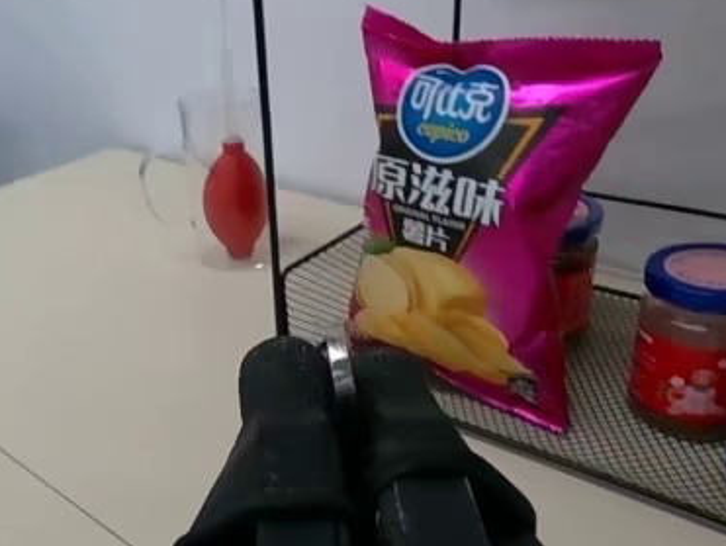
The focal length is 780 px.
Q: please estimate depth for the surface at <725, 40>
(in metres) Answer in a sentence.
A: Relative to the camera, the surface at <725, 40> sits at a depth of 0.504 m.
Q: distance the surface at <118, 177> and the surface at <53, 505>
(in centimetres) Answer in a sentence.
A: In the real scene, the surface at <118, 177> and the surface at <53, 505> are separated by 51.6 cm, point to point.
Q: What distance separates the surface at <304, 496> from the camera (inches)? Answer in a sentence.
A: Measured from the camera, the surface at <304, 496> is 2.6 in away.
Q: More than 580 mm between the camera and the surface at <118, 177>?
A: Yep.
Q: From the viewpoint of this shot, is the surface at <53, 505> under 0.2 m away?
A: Nope.
